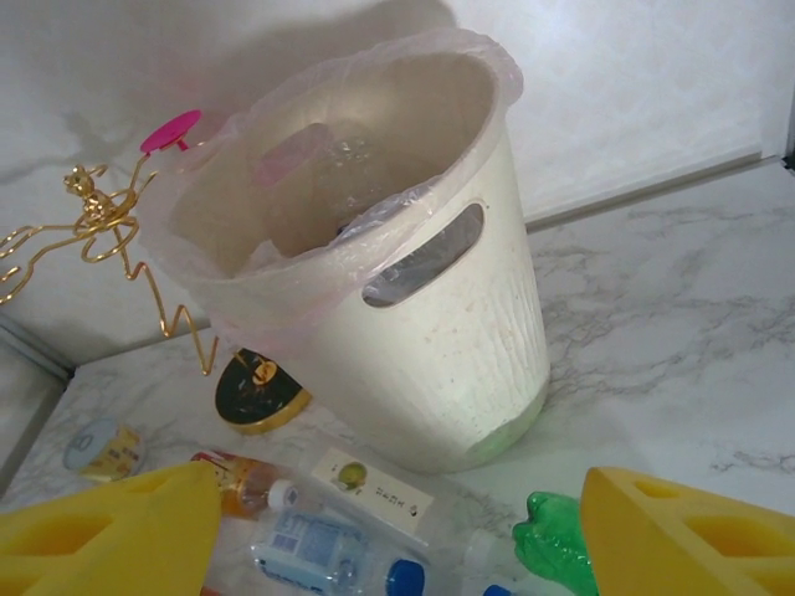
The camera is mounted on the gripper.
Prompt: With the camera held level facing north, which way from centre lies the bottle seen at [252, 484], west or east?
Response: west

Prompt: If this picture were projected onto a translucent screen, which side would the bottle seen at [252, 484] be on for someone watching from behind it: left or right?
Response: right

